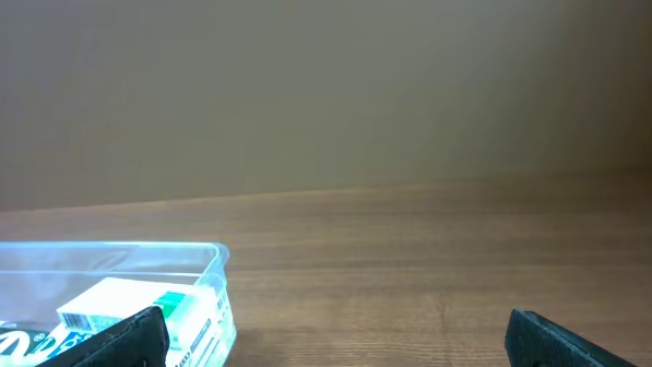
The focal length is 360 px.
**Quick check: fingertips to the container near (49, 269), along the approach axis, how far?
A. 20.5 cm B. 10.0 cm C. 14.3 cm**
A

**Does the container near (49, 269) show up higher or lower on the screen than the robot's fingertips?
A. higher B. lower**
A

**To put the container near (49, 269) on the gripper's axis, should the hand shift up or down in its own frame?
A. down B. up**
A

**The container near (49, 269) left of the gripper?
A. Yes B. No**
A

